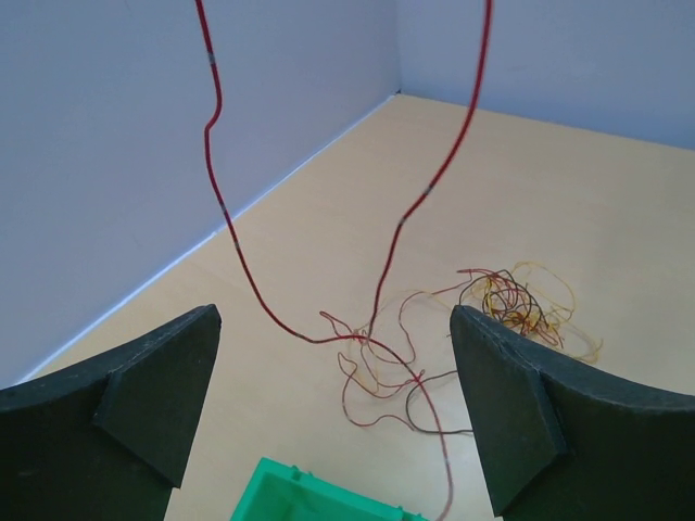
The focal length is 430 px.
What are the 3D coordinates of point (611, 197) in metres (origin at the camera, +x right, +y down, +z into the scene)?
(0.385, -0.103, 0.620)

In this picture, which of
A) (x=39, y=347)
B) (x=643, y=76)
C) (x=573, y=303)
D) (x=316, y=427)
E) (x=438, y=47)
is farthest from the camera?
(x=438, y=47)

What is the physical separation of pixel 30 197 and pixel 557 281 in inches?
24.60

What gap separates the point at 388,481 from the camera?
0.39m

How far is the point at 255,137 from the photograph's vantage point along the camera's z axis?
692mm

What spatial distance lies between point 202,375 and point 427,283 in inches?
17.39

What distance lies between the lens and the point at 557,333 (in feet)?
1.55

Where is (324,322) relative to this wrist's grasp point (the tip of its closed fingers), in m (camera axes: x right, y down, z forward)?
(-0.027, 0.054, 0.379)

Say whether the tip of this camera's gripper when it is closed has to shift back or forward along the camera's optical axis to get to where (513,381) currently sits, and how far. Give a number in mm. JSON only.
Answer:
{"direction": "back", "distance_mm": 54}

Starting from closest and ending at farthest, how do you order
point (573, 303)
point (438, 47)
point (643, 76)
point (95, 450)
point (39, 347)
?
1. point (95, 450)
2. point (573, 303)
3. point (39, 347)
4. point (643, 76)
5. point (438, 47)

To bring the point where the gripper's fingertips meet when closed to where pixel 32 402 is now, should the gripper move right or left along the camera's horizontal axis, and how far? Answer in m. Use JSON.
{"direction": "left", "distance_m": 0.046}

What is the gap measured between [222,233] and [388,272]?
0.28 metres

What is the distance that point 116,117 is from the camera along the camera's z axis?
0.51 meters

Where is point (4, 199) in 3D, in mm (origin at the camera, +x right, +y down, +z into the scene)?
(-371, -72, 451)

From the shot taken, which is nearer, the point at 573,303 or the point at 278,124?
the point at 573,303

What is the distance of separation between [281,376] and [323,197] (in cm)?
33.4

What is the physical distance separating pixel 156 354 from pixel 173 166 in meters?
0.56

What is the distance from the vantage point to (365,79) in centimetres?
86.0

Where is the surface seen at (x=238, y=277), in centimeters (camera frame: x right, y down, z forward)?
(-16.0, 1.5, 60.6)

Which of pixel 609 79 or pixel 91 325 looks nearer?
pixel 91 325

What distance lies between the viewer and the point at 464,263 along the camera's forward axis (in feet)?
1.86

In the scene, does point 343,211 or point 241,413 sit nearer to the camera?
point 241,413

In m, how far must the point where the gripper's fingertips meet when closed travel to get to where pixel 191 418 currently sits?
0.06

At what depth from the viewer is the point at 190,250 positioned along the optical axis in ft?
2.18

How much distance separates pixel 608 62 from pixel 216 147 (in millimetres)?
643

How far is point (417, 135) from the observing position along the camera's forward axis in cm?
81.5

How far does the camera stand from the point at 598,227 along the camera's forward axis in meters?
0.58
